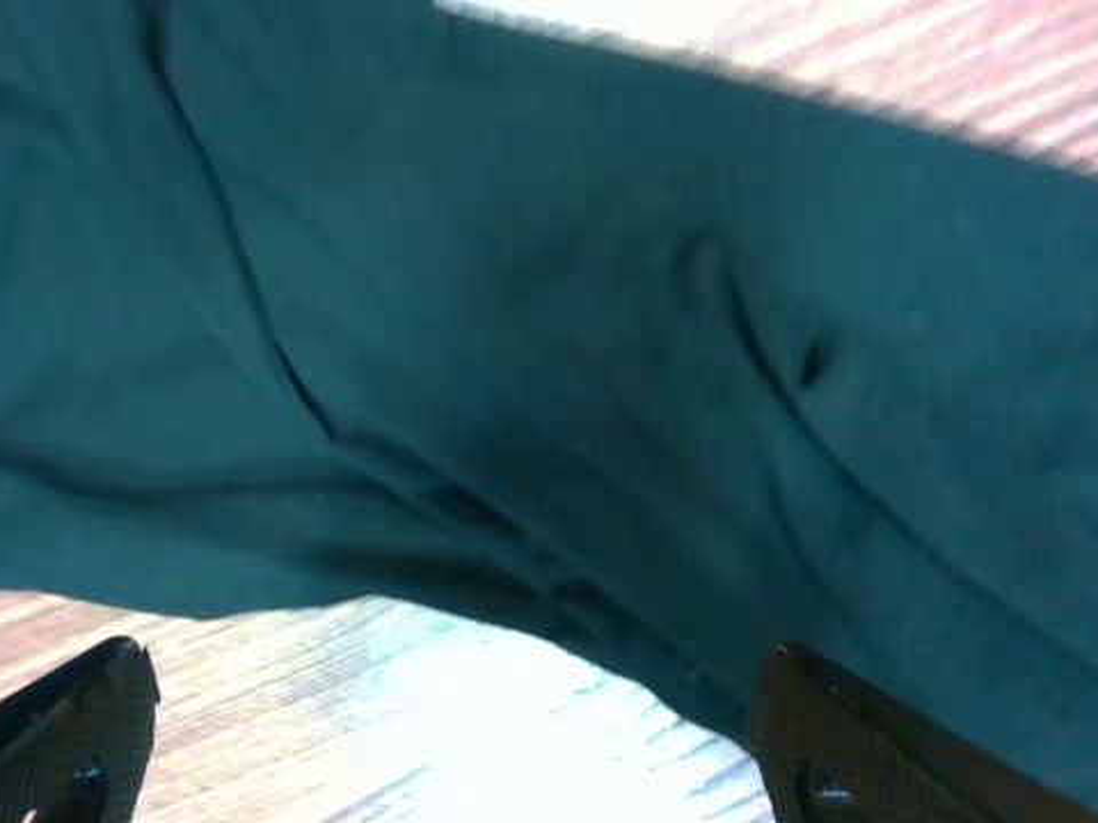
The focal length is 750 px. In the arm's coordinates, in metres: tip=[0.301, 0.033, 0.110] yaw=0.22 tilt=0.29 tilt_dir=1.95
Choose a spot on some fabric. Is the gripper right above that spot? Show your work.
Fabric: pixel (266, 305)
Where the gripper would land: (472, 478)
Offset right in the picture ~ -0.056 m
Offset up in the picture ~ 0.047 m
Picture right, in the arm's axes = (cos(yaw), sin(yaw)) = (cos(0.22), sin(0.22)) = (0.976, 0.218)
Picture up, in the arm's axes = (-sin(yaw), cos(yaw)) = (-0.218, 0.976)
Move = offset right * picture right + offset up * picture up = -0.056 * (0.976, 0.218) + 0.047 * (-0.218, 0.976) = (-0.065, 0.034) m
New position = tip + move = (0.301, 0.033) + (-0.065, 0.034) = (0.236, 0.067) m
Distance to move = sqrt((-0.065)**2 + 0.034**2) = 0.073 m
Lined up (within 0.02 m)? 0.073 >= 0.02, so no
